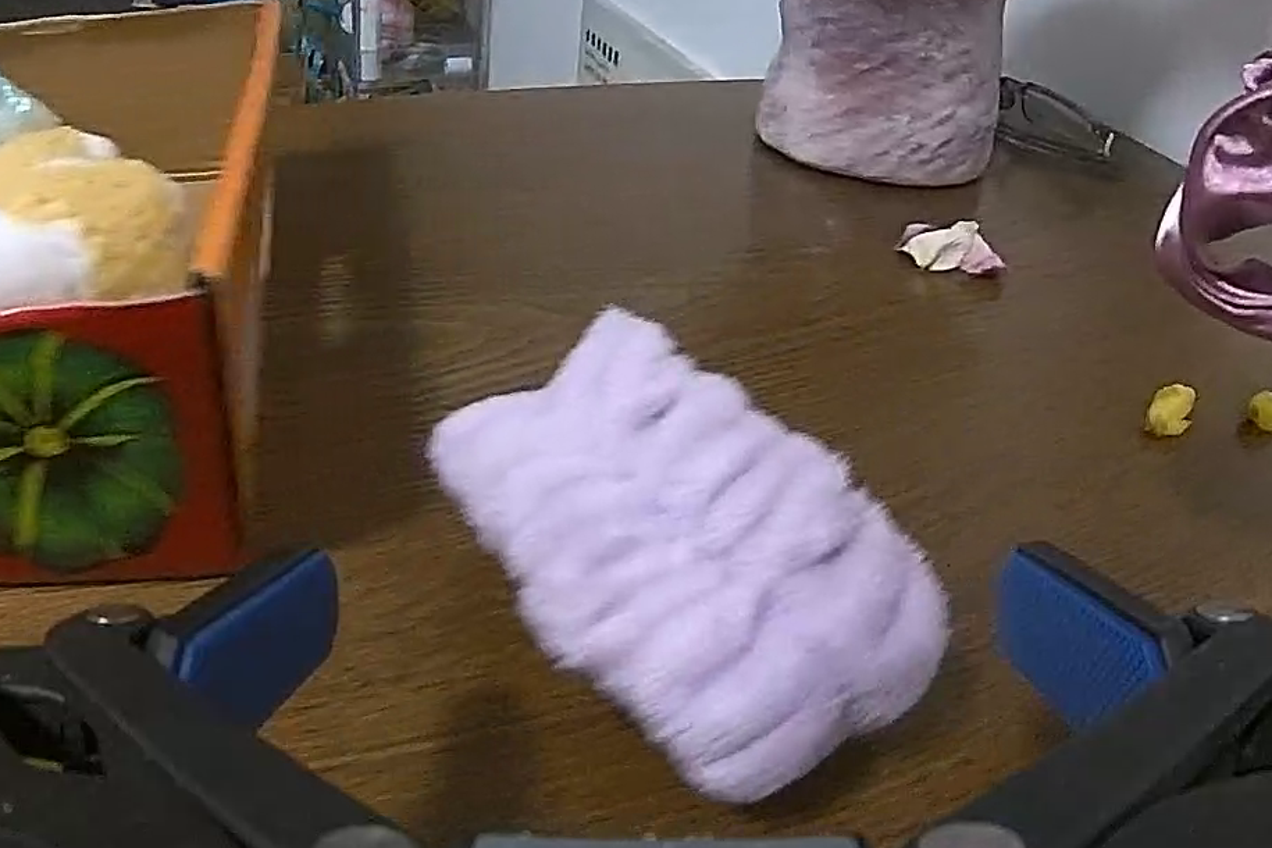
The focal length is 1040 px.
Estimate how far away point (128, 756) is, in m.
0.069
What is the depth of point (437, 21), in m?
1.884
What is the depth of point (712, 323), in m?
0.321
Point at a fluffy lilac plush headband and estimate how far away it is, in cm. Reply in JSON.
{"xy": [692, 551], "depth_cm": 16.2}
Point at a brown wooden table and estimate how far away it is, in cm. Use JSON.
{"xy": [623, 217], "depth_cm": 38.3}
